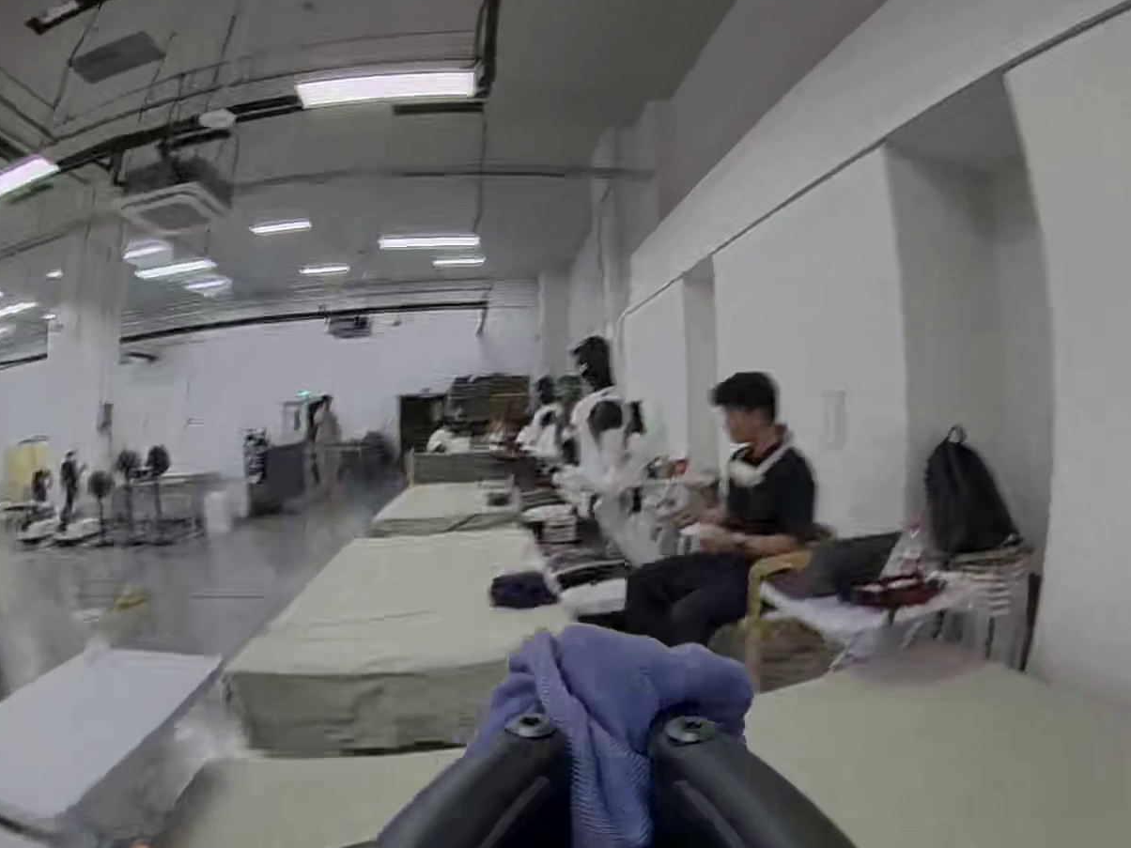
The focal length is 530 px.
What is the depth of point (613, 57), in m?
4.917
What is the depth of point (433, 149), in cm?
587.4
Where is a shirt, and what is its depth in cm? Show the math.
Position in the image: (771, 504)
Edge pixels: (727, 486), (815, 489)
Size in pixels = sqrt((815 - 727)^2 + (489 - 486)^2) = 88 px
True size: about 33.0 cm
Distance from the camera = focal length * true size / size in pixels = 530 * 33.0 / 88 = 198.8 cm
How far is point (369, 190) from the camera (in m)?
6.069
